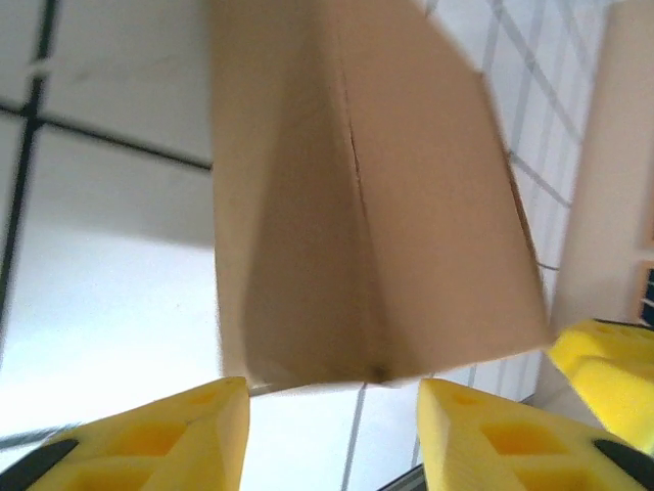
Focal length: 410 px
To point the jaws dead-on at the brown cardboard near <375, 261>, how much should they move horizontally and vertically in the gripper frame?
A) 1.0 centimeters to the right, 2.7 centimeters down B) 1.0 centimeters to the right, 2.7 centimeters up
B
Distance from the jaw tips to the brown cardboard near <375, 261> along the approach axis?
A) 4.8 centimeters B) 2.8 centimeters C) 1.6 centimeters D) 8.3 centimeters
C
